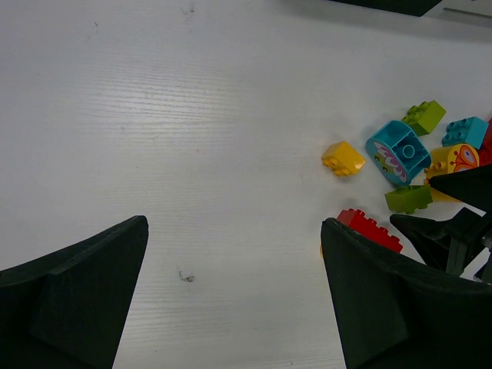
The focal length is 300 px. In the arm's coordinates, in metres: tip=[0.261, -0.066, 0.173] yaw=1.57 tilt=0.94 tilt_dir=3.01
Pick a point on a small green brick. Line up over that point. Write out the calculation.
Small green brick: at (423, 117)
Going straight down, the gripper lands at: (211, 213)
Offset right in the picture ~ 0.215 m
Offset up in the picture ~ 0.100 m
Picture right, in the arm's axes = (cos(yaw), sin(yaw)) = (cos(1.57), sin(1.57)) = (0.001, 1.000)
Picture up, in the arm's axes = (-sin(yaw), cos(yaw)) = (-1.000, 0.001)
Move = offset right * picture right + offset up * picture up = 0.215 * (0.001, 1.000) + 0.100 * (-1.000, 0.001) = (-0.100, 0.215) m
Goal = tip + move = (0.261, -0.066) + (-0.100, 0.215) = (0.161, 0.149) m
Distance to move = sqrt((-0.100)**2 + 0.215**2) = 0.237 m
Lined up already (within 0.02 m)? 0.237 >= 0.02, so no
